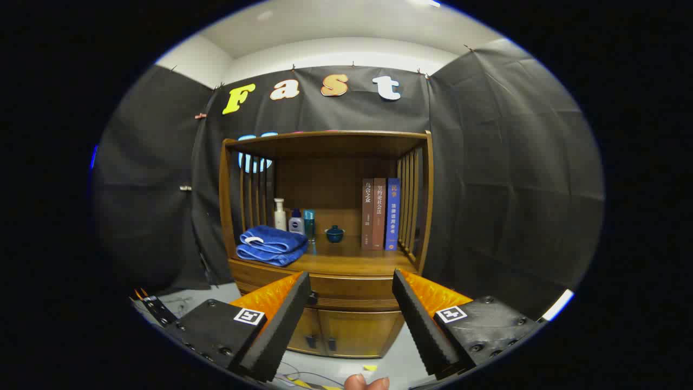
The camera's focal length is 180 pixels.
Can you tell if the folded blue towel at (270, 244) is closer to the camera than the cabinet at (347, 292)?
no
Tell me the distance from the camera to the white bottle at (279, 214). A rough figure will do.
0.64 m
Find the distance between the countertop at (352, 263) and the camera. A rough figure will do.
0.48 m
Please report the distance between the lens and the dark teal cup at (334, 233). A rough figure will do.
0.65 m
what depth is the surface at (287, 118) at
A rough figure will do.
1.04 m
